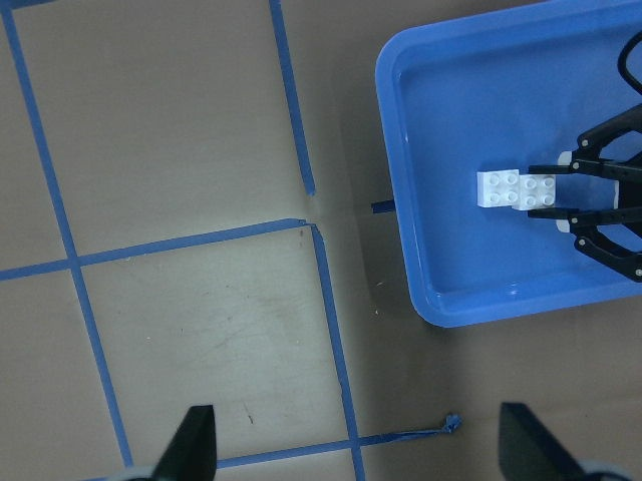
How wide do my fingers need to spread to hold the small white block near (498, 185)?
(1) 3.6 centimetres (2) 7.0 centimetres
1
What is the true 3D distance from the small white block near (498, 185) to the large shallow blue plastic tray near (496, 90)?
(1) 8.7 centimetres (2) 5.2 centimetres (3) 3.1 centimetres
1
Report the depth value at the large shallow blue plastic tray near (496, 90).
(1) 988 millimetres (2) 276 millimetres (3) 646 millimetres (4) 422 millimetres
4
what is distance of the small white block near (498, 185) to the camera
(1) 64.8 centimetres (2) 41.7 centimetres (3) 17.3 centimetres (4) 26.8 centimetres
2
